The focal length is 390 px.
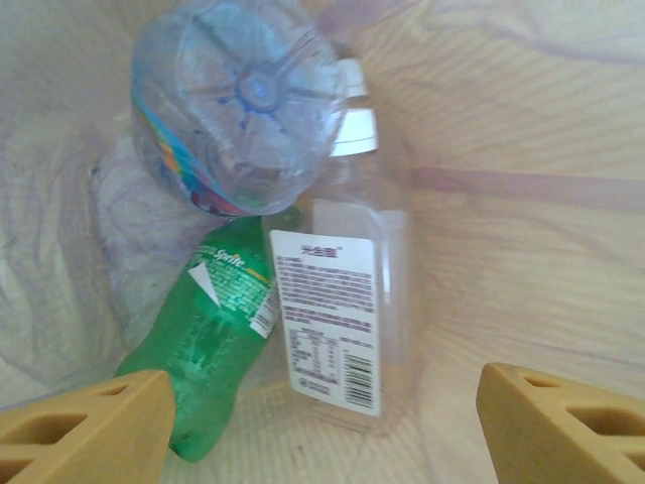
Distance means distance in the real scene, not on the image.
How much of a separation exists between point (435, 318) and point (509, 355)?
5.8cm

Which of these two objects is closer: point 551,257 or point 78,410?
point 78,410

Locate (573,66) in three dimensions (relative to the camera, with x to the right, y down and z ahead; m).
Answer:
(0.082, -0.056, 0.125)

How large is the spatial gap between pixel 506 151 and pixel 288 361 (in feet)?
0.482

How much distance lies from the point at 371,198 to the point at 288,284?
58mm

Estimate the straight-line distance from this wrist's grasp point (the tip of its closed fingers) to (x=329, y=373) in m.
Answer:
0.108

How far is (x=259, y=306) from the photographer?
0.669 ft

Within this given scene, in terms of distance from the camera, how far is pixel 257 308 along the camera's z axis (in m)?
0.203

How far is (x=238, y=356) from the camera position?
0.201 meters

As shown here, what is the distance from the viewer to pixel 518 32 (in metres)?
0.135

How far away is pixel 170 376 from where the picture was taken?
0.188 m

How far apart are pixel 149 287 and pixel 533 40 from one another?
0.244 metres

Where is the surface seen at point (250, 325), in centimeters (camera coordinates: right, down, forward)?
(-3.5, 4.4, 20.2)

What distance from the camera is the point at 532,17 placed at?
12.8 centimetres

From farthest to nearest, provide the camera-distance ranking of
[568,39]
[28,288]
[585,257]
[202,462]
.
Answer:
[202,462] > [28,288] > [585,257] > [568,39]

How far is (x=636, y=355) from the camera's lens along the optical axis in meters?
0.136

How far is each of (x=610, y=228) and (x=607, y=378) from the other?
0.056 m

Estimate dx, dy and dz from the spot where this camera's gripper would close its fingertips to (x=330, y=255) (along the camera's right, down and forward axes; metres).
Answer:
(0.004, -0.027, 0.077)

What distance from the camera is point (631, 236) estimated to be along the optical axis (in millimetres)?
126

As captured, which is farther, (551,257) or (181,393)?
(181,393)

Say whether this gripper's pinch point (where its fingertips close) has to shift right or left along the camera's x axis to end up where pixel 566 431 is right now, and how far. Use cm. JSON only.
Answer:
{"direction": "right", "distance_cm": 3.8}

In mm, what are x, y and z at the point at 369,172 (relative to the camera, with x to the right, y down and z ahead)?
(23, -30, 177)

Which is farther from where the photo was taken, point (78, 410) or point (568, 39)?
point (568, 39)

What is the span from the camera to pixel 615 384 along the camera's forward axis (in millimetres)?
139

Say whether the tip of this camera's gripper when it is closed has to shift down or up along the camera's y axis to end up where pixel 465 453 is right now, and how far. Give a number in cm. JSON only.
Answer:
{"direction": "down", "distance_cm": 6.1}

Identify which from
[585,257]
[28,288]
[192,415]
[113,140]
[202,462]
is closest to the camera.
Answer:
[585,257]

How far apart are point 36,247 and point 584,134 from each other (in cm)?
22.7
